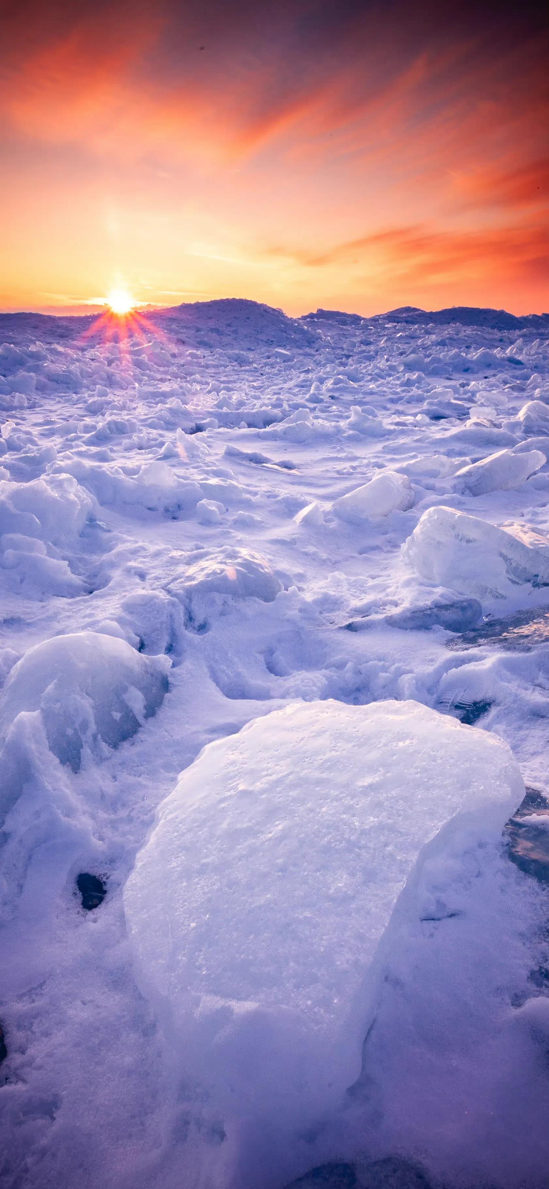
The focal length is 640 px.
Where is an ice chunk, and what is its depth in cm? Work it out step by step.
Pixel: (296, 889)
Edge pixels: (189, 1075), (407, 704)
Span in pixels = sqrt((407 - 189)^2 + (1075 - 704)^2) = 430 px
Actual span ≈ 58.0 cm
Depth = focal length * actual span / span in pixels = 640 * 58.0 / 430 = 86.3 cm
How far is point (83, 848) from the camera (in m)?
1.027
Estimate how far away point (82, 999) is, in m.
0.853
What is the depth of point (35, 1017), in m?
0.840
